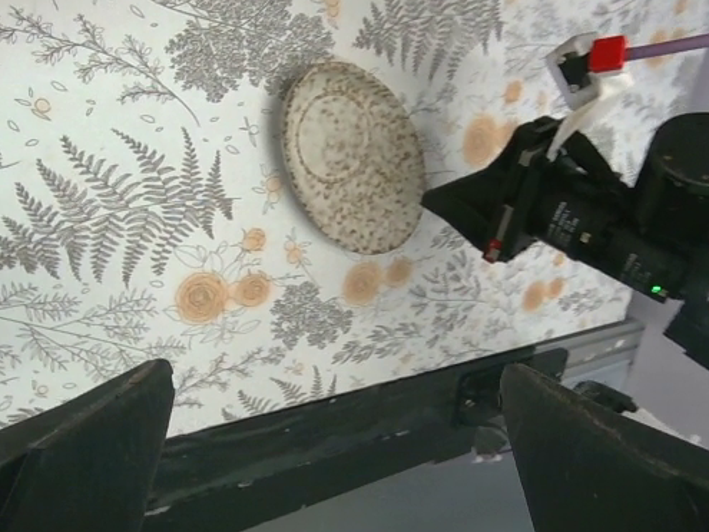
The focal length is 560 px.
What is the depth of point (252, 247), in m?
0.421
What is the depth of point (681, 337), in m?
0.343
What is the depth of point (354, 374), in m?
0.531
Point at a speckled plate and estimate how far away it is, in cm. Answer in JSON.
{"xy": [350, 144], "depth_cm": 43.6}
